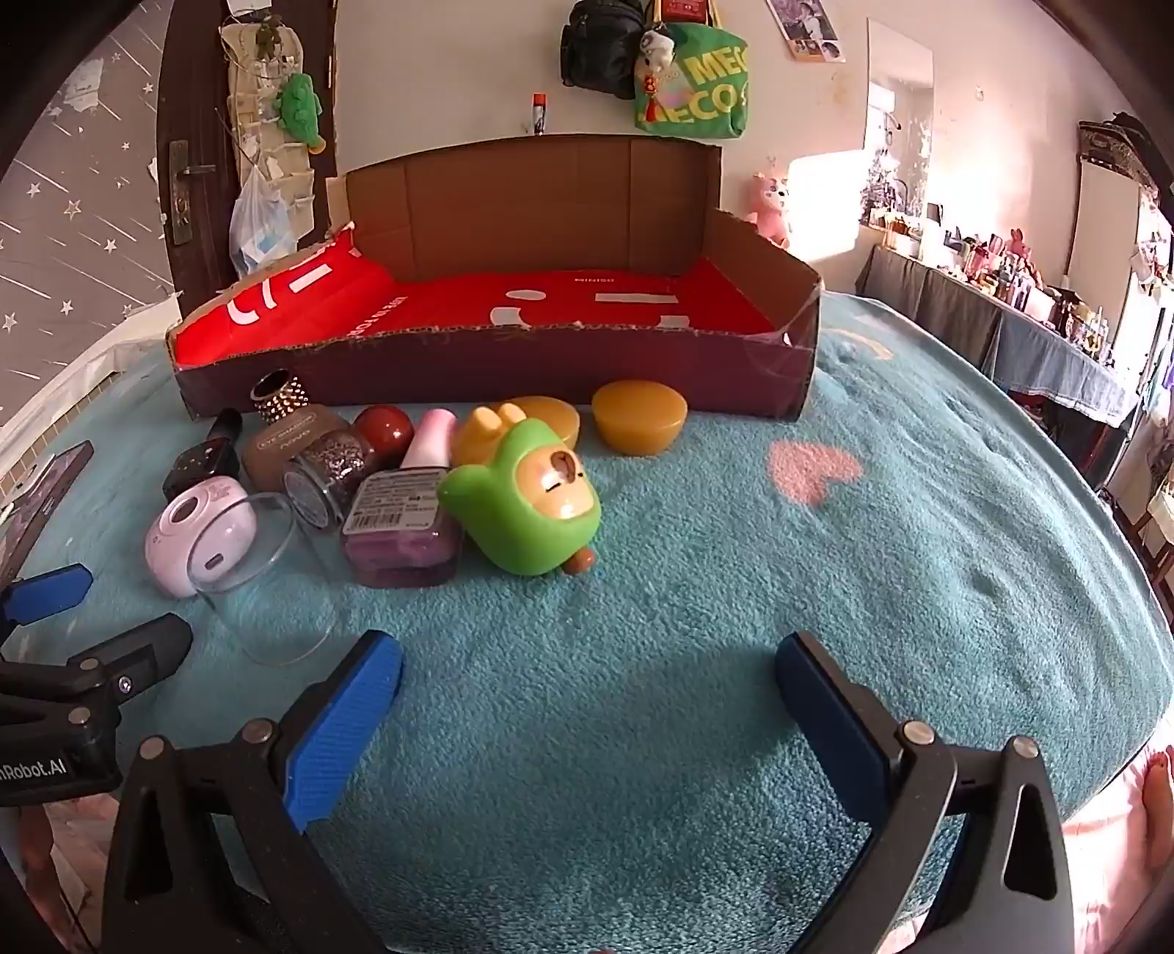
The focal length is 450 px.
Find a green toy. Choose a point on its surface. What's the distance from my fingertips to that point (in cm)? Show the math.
Where the fingertips would meet: at (592, 633), depth: about 12.9 cm
Green toy: at (527, 505), depth: about 11.3 cm
Forward = object depth - fingertip depth = 11.3 - 12.9 = -1.6 cm
Right of the fingertips: about -1.6 cm
Down from the fingertips: about -3.8 cm
Total distance = sqrt(forward^2 + right^2 + down^2) = sqrt((-1.6)^2 + (-1.6)^2 + (-3.8)^2) = 4.4 cm
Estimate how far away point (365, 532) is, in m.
0.12
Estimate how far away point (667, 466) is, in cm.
17.0
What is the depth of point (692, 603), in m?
0.12
